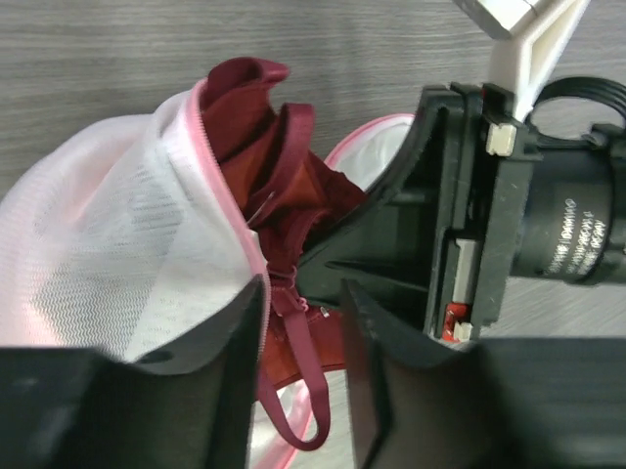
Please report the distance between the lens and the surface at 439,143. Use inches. Somewhere near 5.4 inches.
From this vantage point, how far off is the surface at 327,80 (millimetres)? About 263 millimetres.
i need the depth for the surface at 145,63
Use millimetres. The depth is 211 millimetres.
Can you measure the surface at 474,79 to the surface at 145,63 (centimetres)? Best guess: 26.1 centimetres.
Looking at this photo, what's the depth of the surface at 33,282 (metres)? Maybe 0.151 metres.
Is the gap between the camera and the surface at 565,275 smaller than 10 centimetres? No.
